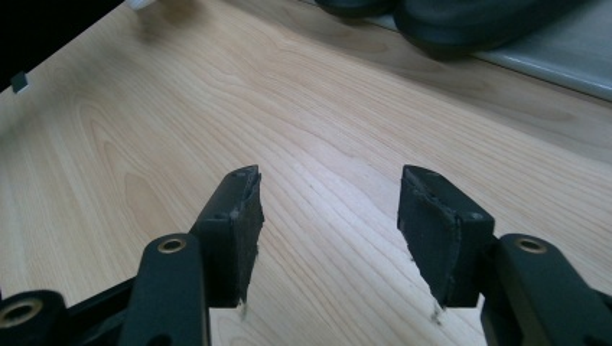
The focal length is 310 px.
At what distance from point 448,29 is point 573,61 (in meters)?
0.078

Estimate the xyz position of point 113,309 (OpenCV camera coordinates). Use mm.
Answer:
(-40, 28, 65)

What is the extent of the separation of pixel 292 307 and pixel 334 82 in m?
0.169

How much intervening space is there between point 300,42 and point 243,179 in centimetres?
23.3

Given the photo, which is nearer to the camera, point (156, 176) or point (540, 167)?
point (540, 167)

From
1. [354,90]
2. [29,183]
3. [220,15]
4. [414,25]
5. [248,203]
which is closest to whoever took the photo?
[248,203]

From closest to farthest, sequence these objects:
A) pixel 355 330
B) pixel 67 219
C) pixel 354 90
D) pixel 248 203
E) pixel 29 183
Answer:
1. pixel 248 203
2. pixel 355 330
3. pixel 354 90
4. pixel 67 219
5. pixel 29 183

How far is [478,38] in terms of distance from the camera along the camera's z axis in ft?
0.637

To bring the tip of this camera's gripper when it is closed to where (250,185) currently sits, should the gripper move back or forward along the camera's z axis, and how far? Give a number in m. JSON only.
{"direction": "back", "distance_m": 0.022}

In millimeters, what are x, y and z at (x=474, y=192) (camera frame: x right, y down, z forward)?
(95, 11, 176)

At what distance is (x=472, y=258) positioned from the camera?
0.239 feet

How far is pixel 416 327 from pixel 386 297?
0.063 ft

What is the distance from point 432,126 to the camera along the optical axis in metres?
0.206

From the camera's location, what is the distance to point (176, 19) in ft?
1.265

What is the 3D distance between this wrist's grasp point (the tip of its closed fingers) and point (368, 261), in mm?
79

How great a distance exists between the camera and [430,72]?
0.228 m

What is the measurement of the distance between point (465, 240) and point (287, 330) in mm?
128

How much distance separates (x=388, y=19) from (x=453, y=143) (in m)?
0.127

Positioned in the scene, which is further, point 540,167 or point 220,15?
point 220,15

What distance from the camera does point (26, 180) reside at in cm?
30.8

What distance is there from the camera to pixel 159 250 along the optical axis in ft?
0.221

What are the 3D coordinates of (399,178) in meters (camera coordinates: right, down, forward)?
(0.058, 0.003, 0.194)

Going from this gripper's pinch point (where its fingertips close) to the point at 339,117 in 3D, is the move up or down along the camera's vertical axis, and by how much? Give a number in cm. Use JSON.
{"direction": "up", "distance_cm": 4.7}

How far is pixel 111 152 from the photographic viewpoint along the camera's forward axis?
11.45 inches

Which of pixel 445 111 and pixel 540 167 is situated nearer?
pixel 540 167

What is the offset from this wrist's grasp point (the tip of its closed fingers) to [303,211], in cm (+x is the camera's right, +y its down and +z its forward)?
(-1.0, 1.8, 8.9)

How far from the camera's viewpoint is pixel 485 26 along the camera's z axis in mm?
192
